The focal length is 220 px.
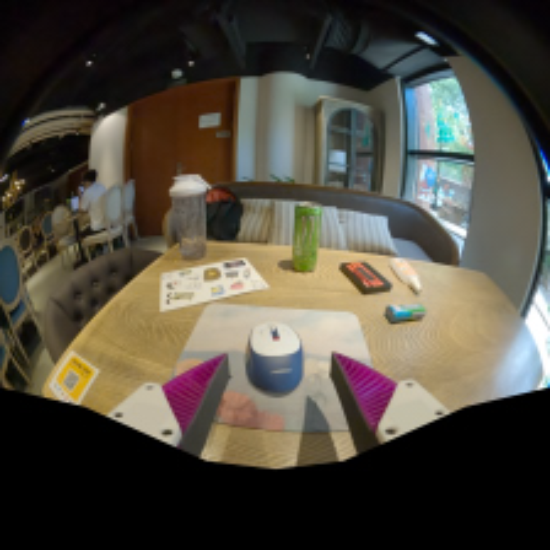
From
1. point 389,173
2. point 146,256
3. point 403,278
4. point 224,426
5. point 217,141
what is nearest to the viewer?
point 224,426

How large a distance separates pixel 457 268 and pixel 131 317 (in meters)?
0.939

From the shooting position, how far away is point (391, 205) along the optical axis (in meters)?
1.312

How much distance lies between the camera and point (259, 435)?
172mm

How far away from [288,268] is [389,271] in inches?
10.36

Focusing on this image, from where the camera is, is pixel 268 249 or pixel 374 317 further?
pixel 268 249

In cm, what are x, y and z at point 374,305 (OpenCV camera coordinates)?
(18.7, 5.9, 37.4)

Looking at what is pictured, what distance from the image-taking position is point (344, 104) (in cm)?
186.9

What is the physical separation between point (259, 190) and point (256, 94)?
203.4cm

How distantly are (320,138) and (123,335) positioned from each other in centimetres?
263.9

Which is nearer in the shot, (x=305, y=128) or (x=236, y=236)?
(x=236, y=236)

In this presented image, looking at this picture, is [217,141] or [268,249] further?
[217,141]

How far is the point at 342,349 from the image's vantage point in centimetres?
28.0

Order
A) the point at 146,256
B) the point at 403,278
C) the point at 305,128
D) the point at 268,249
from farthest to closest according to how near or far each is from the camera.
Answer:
the point at 305,128 > the point at 146,256 > the point at 268,249 > the point at 403,278

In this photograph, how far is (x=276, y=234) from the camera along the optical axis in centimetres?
117.8

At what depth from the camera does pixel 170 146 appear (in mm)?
2513

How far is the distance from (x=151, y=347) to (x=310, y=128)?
298.8 cm

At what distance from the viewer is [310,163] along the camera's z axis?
255.2 cm

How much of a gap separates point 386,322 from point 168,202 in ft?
11.021

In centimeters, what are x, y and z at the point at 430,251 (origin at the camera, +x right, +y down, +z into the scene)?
(99.7, -14.6, 110.5)

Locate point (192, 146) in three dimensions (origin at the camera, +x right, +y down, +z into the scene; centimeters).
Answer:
(-120.1, -186.5, 254.5)

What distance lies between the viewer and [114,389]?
18.6 cm

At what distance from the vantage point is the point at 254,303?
378mm
